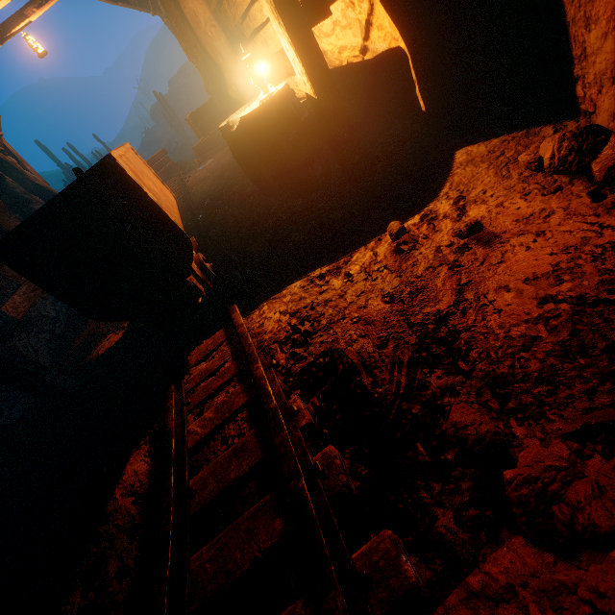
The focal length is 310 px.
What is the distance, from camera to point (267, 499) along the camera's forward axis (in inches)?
55.1

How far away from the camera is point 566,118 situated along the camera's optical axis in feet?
7.11

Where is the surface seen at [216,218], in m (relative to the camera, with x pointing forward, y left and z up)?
(4.71, 1.39, 1.36)

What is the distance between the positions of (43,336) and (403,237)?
5925 mm

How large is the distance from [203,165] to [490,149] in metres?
8.17

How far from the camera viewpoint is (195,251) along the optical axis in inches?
128

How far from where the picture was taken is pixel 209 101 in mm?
8312

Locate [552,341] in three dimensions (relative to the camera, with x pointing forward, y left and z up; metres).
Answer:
(1.34, -1.07, -0.15)

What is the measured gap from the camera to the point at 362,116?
13.4ft

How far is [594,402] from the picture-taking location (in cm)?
114

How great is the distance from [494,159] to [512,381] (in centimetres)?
185

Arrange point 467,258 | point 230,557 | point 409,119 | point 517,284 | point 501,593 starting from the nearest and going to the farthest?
point 501,593
point 230,557
point 517,284
point 467,258
point 409,119

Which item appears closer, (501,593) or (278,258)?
(501,593)

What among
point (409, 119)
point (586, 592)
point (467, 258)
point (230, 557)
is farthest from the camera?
point (409, 119)

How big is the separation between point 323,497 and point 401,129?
12.5 feet

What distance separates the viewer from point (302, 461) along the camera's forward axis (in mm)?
1416

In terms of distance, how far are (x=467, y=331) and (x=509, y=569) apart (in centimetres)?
94

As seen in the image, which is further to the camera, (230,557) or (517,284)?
(517,284)

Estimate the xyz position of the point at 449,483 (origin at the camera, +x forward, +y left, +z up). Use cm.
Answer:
(121, -56, -69)

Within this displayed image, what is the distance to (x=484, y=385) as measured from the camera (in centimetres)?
135

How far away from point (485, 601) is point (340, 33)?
4487 mm

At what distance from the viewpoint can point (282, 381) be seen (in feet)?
6.18

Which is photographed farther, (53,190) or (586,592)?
(53,190)
